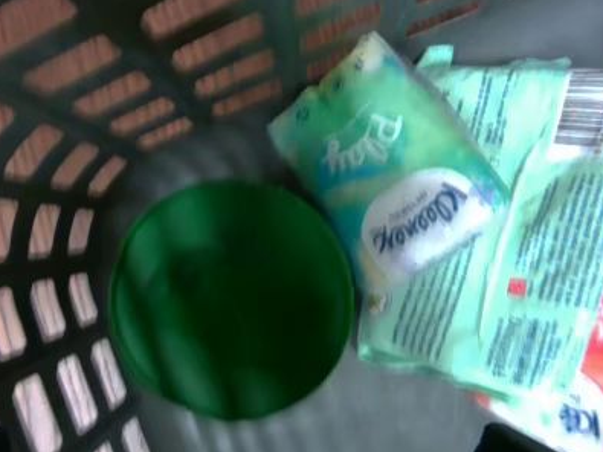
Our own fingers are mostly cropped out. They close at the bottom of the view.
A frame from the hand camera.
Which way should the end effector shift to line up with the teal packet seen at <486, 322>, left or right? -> Pretty sure it's right.
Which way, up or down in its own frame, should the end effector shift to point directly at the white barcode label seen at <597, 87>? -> Move the gripper up.
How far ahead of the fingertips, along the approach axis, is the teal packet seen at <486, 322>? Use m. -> It's 0.068 m.
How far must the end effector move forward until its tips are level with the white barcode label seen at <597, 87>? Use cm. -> 9.2 cm from the fingertips.
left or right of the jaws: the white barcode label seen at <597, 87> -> From what I can see, right.
